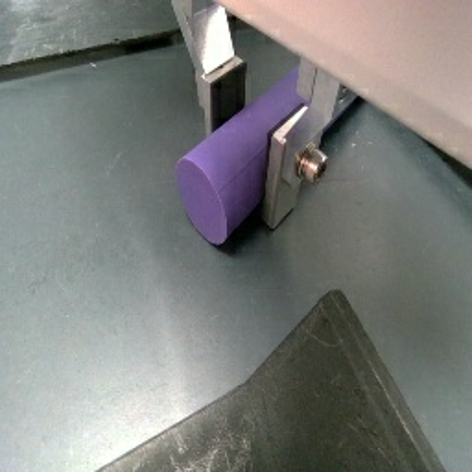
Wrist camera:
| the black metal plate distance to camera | 3 in. |
